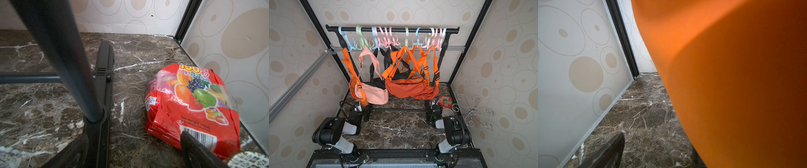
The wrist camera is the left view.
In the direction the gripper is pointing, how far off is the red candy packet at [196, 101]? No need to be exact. Approx. 7 centimetres
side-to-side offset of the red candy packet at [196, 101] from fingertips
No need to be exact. 10 centimetres right
